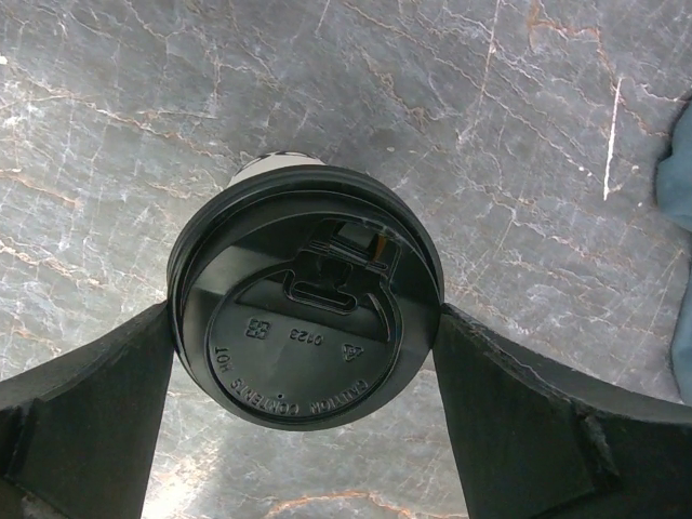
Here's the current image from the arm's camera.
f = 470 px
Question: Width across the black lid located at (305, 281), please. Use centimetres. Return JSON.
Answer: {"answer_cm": 8}

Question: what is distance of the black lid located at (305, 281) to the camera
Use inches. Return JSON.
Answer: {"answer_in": 5}

